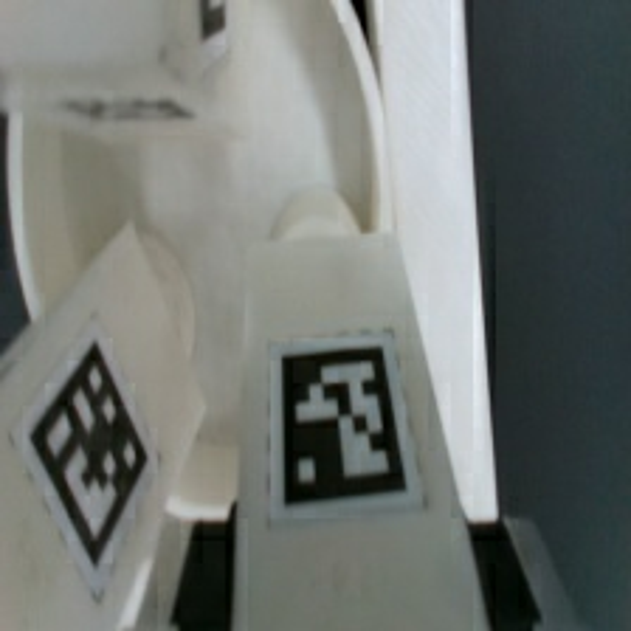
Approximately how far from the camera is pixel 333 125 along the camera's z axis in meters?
0.135

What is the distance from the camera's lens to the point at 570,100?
0.141m

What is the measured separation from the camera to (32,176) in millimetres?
124

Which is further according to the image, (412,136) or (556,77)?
(556,77)

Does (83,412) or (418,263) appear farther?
(418,263)

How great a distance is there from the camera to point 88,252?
5.57 inches

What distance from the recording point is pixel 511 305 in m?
0.155

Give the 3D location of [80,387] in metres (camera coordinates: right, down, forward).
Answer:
(-0.052, 0.009, 0.097)

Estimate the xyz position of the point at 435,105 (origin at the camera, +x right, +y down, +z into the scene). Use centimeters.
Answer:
(2.9, -2.9, 11.3)

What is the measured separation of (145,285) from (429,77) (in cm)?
8.0

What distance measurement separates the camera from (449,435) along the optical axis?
13.4 centimetres

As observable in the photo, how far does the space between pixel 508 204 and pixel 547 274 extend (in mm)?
21

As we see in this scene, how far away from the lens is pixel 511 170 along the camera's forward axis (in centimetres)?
14.5

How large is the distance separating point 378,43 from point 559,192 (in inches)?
2.97

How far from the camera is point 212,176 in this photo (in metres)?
0.140

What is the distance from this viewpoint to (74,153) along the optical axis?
0.138 meters

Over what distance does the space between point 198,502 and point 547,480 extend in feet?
0.423

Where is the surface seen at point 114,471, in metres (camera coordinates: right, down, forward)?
(-0.047, 0.021, 0.102)

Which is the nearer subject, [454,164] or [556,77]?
[454,164]

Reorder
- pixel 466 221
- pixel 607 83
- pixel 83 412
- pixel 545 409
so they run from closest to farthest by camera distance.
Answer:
pixel 83 412, pixel 466 221, pixel 607 83, pixel 545 409

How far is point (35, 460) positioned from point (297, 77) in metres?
0.087

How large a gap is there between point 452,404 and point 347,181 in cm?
4.9

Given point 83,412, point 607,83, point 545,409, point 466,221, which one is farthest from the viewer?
point 545,409
